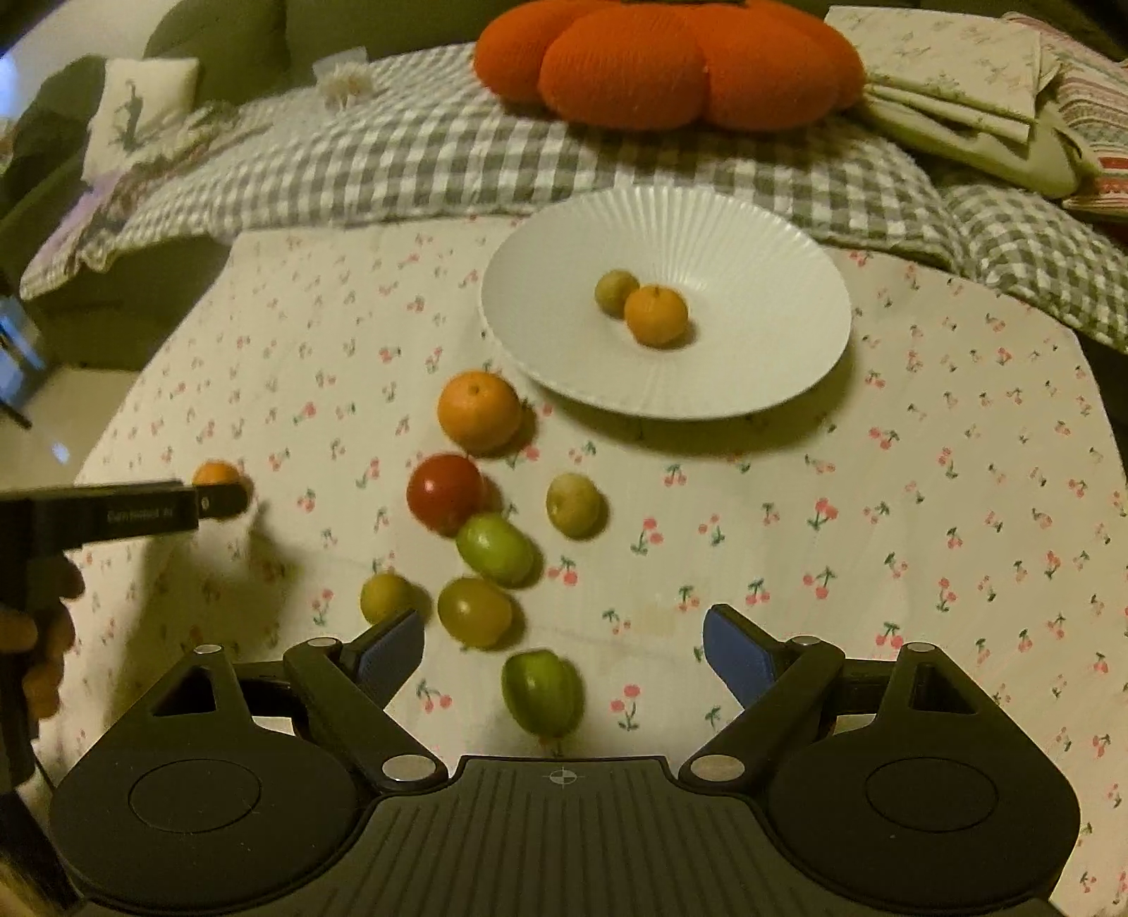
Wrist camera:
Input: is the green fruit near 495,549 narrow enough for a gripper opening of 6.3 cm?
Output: Yes
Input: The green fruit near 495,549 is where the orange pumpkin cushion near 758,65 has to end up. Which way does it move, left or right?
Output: left
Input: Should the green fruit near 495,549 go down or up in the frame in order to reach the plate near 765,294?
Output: up
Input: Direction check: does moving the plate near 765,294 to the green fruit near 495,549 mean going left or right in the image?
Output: left
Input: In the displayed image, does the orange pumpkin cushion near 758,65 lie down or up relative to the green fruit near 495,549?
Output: up
